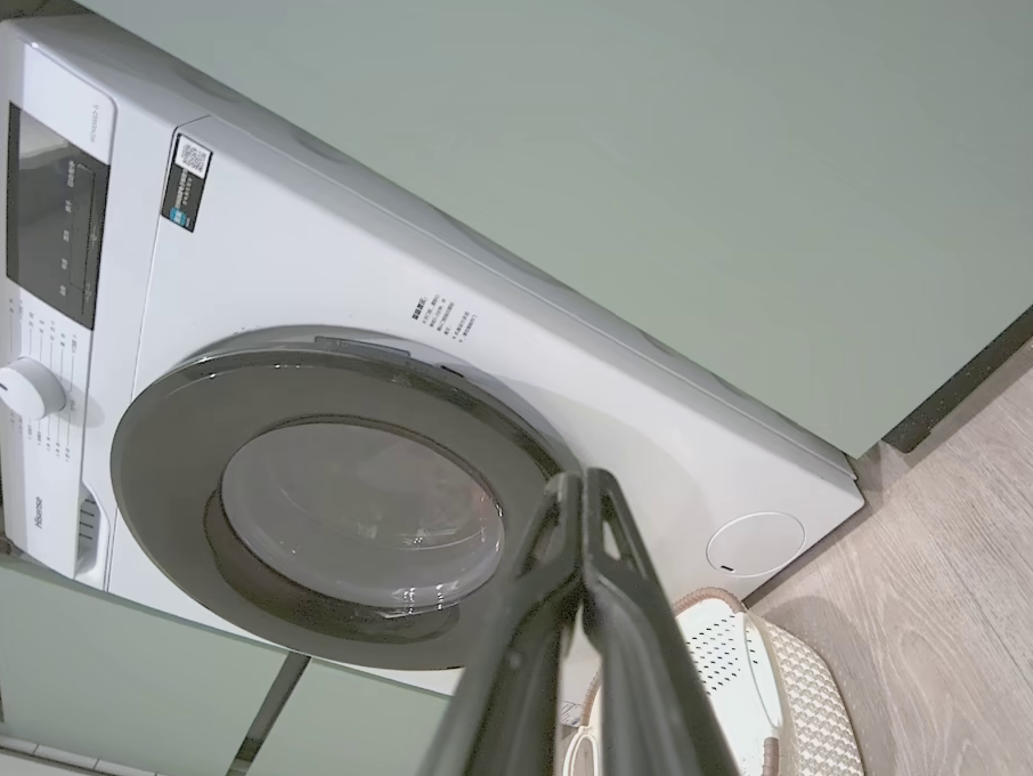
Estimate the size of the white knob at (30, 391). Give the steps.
Real span ≈ 5.5 cm
Edge pixels: (16, 361), (42, 417)
Span in the image = √((42 − 16)² + (417 − 361)²) = 62 px
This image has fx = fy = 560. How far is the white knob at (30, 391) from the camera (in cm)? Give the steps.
Depth = focal length × real span ÷ span in the image = 560 × 5.5 ÷ 62 = 49.7 cm
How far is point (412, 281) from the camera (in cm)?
42.6
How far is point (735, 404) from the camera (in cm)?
53.9
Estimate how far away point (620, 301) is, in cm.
45.0
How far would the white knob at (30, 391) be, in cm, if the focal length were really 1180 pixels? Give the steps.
Depth = focal length × real span ÷ span in the image = 1180 × 5.5 ÷ 62 = 104.7 cm
